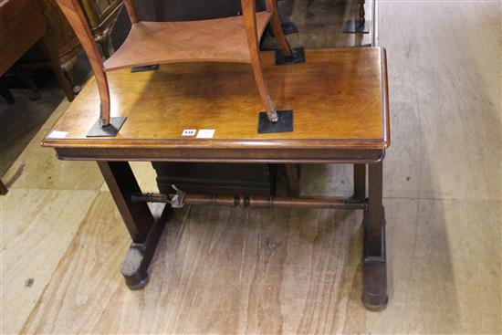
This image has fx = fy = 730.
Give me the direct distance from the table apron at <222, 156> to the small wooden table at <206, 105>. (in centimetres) 20cm
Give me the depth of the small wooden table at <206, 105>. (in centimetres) 234cm
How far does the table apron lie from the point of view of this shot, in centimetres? 223cm
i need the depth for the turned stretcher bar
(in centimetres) 264cm
